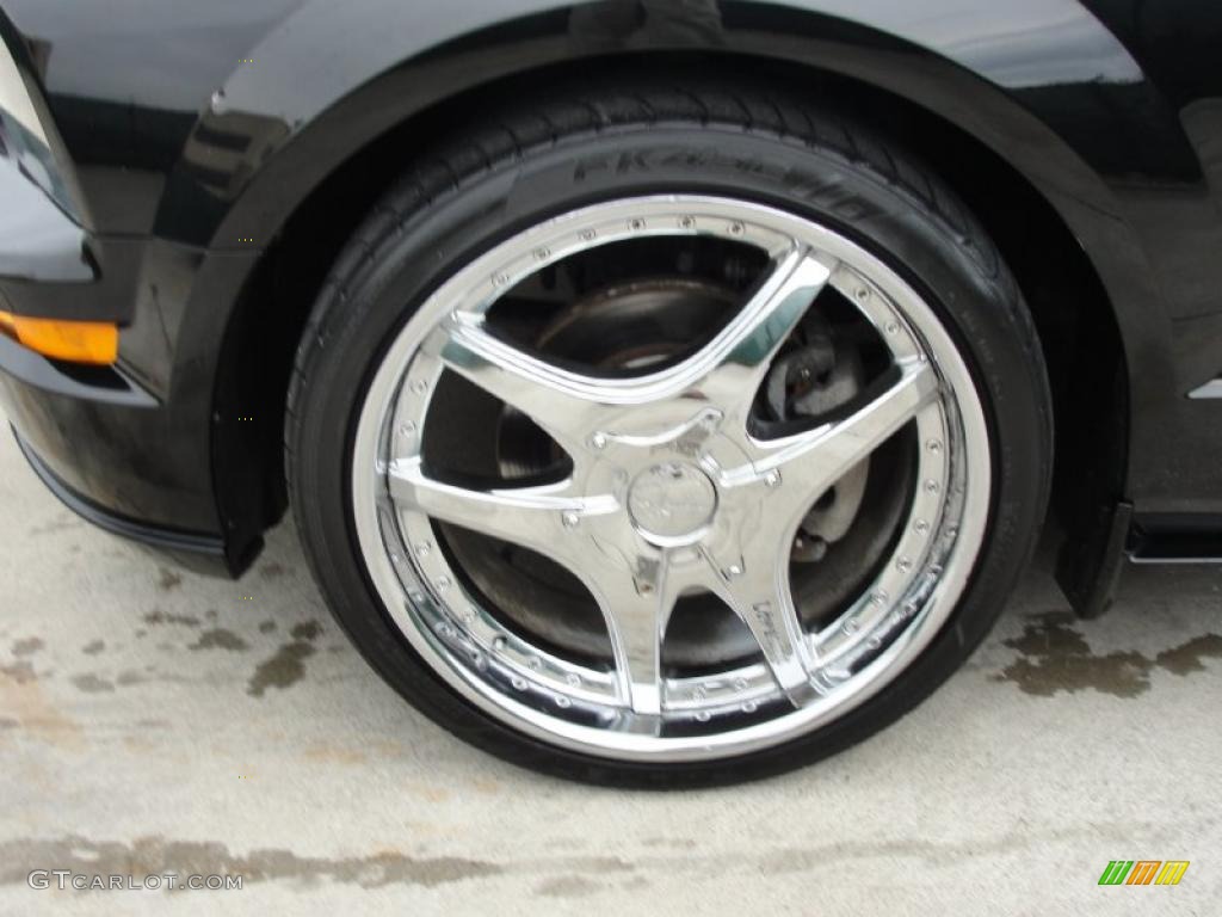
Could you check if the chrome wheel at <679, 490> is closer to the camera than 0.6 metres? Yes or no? no
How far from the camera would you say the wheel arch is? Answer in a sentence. Seen from the camera, the wheel arch lies at a depth of 1.4 metres.
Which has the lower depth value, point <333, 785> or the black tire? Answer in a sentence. Between the black tire and point <333, 785>, the nearer to the camera turns out to be the black tire.
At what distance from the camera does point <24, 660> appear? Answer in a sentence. From the lens, point <24, 660> is about 1.7 metres away.
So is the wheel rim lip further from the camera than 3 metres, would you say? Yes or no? no
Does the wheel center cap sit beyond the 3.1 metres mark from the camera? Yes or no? no
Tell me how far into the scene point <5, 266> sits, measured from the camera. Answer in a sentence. Point <5, 266> appears at a camera distance of 1.4 metres.
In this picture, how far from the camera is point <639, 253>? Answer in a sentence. The camera sees point <639, 253> at a depth of 1.5 metres.
